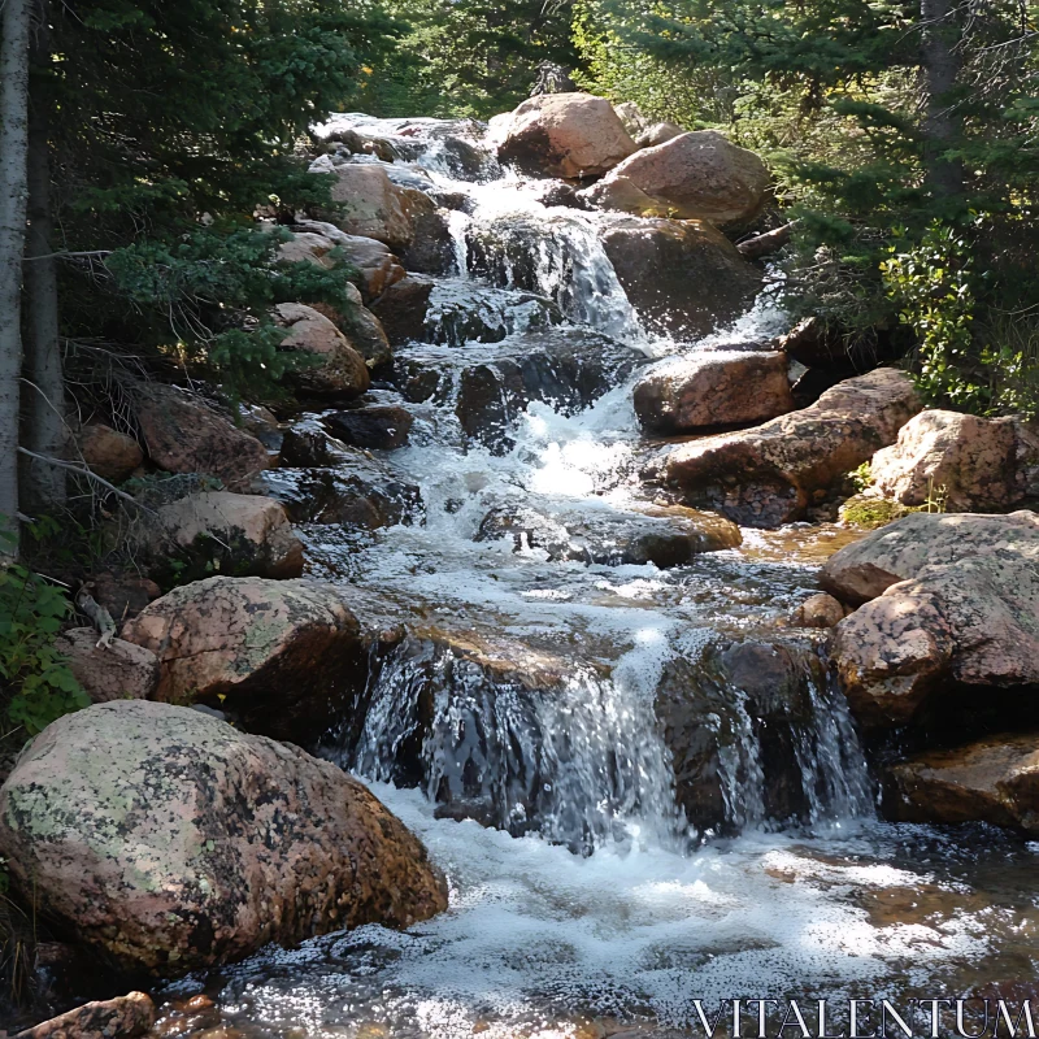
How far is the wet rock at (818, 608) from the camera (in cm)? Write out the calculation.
Edges: (791, 615), (845, 615)
Actual span ≈ 34.3 cm
Apparent span = 845 - 791 = 54 px
Focal length ≈ 990 px
Depth = focal length * actual span / apparent span = 990 * 34.3 / 54 = 628.8 cm
